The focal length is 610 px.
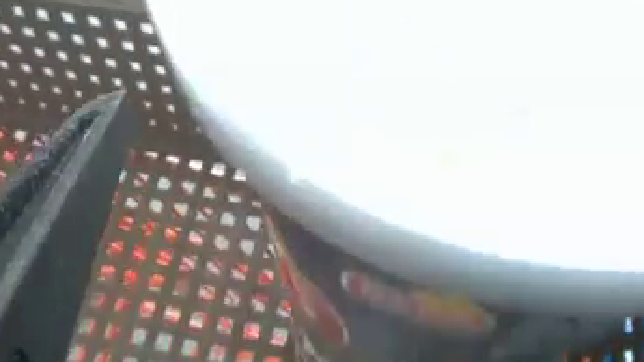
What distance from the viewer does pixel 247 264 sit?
0.258 meters

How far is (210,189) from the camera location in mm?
272

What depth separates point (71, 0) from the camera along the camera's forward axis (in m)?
0.230

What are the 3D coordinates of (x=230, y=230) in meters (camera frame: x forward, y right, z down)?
(0.264, -0.039, 0.021)

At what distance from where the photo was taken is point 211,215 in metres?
0.267

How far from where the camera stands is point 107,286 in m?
0.255

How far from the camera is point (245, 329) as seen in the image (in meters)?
0.247

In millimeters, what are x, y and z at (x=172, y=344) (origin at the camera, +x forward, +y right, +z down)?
(245, -59, 65)

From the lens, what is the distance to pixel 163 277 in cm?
25.6

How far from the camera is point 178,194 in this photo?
27.0cm

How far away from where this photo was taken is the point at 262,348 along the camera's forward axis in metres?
0.242

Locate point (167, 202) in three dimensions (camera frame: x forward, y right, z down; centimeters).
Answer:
(26.9, -6.8, 0.9)
